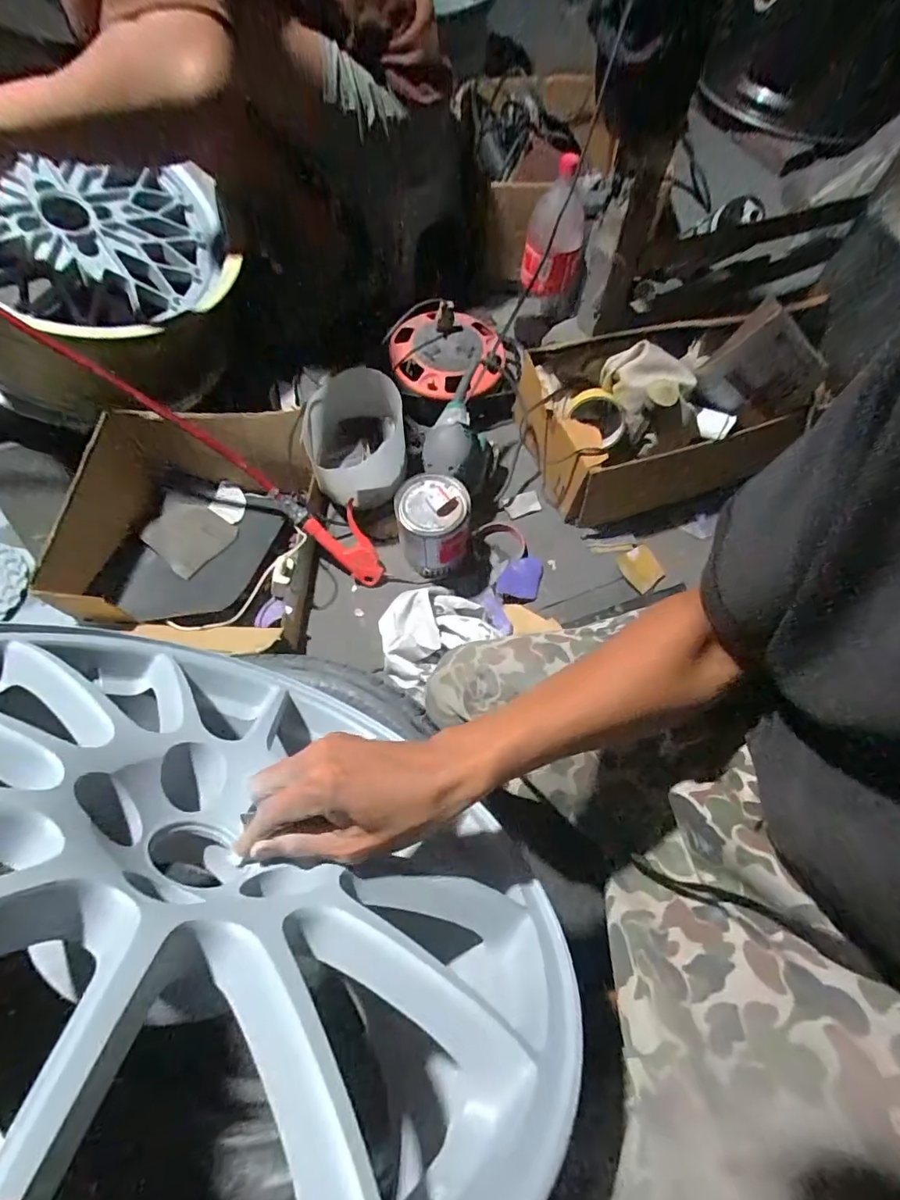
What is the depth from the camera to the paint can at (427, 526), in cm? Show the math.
Edge pixels: (432, 474), (432, 580)
Actual span parallel to the image plane ≈ 15.8 cm
Span in pixels = 580 - 474 = 106 px
Focal length ≈ 520 px
Distance = focal length * actual span / span in pixels = 520 * 15.8 / 106 = 77.5 cm
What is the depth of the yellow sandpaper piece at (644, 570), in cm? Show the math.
Edge pixels: (627, 550), (653, 590)
Actual span parallel to the image plane ≈ 7.7 cm
Span in pixels = sqrt((653 - 627)^2 + (590 - 550)^2) = 48 px
Distance = focal length * actual span / span in pixels = 520 * 7.7 / 48 = 83.4 cm
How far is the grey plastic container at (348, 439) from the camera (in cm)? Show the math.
Edge pixels: (358, 366), (358, 510)
Actual span parallel to the image plane ≈ 22.3 cm
Span in pixels = 510 - 366 = 144 px
Distance = focal length * actual span / span in pixels = 520 * 22.3 / 144 = 80.5 cm
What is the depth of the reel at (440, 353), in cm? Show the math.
Edge pixels: (388, 352), (506, 352)
Actual span parallel to the image plane ≈ 20.6 cm
Span in pixels = 506 - 388 = 118 px
Distance = focal length * actual span / span in pixels = 520 * 20.6 / 118 = 90.8 cm
